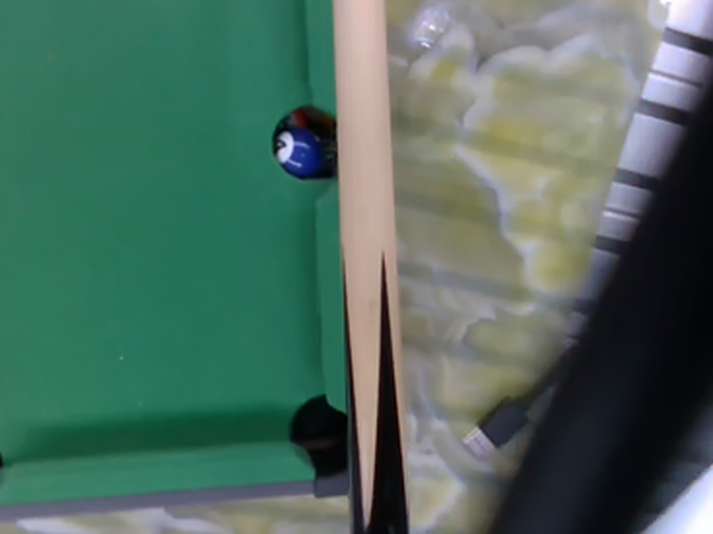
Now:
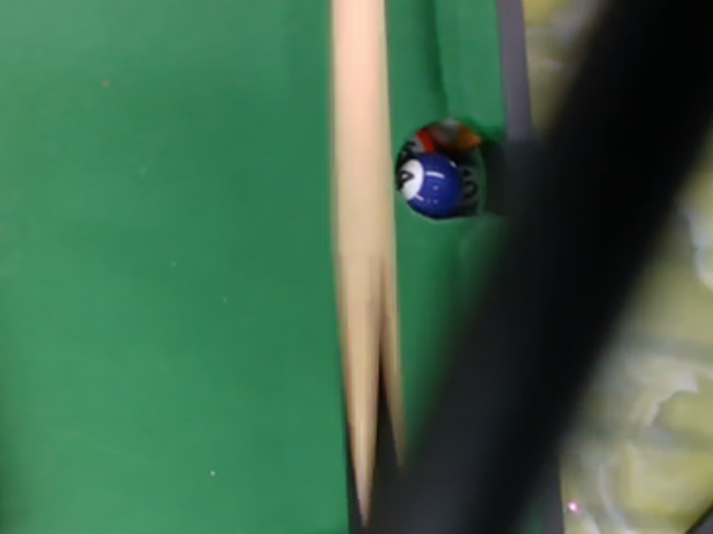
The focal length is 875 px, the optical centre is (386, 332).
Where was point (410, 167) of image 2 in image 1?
[284, 138]
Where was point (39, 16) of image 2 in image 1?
[1, 0]
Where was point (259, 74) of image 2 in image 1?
[171, 59]
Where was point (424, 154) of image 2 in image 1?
[295, 128]
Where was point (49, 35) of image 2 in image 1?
[8, 15]
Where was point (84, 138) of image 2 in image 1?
[32, 97]
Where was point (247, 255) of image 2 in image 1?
[156, 195]
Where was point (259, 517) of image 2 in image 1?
[155, 392]
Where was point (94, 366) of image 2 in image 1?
[32, 271]
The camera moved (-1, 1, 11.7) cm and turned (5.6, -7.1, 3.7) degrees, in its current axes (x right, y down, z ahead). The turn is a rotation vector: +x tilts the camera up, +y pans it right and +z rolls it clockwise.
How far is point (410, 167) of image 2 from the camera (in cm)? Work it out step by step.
In image 1: (284, 138)
Lens distortion: small
Corrected for the turn = (284, 138) rotated by (-5.6, 7.1, -3.7) degrees = (384, 231)
Shift in y = 231 - 167 = 64 px
Pixels from centre = 231 - 332 = -101 px
Depth = (focal length × move down - pixels from centre × move ahead) / shift = (875 × 1 - (-101) × 11.7) / 64 = (875 - (-1181.7)) / 64 = 2056.7 / 64 = 32.1 cm
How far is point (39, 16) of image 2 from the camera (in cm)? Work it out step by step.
In image 1: (1, 0)
Lens distortion: small
Corrected for the turn = (1, 0) rotated by (-5.6, 7.1, -3.7) degrees = (117, 127)
Shift in y = 127 - 16 = 111 px
Pixels from centre = 127 - 332 = -205 px
Depth = (focal length × move down - pixels from centre × move ahead) / shift = (875 × 1 - (-205) × 11.7) / 111 = (875 - (-2398.5)) / 111 = 3273.5 / 111 = 29.5 cm
